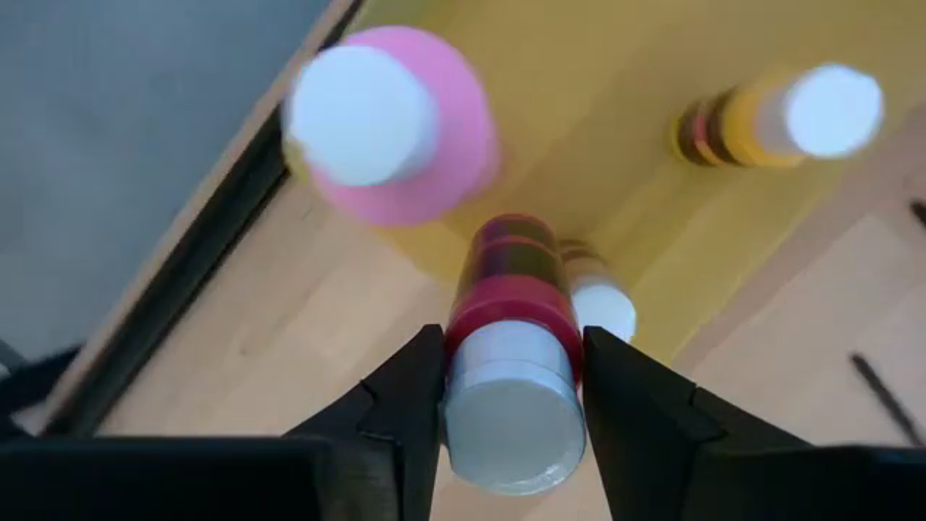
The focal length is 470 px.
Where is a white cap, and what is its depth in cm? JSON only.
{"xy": [512, 411], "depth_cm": 8.2}
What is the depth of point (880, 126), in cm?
22.6
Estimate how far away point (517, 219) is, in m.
0.16
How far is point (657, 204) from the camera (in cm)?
24.5
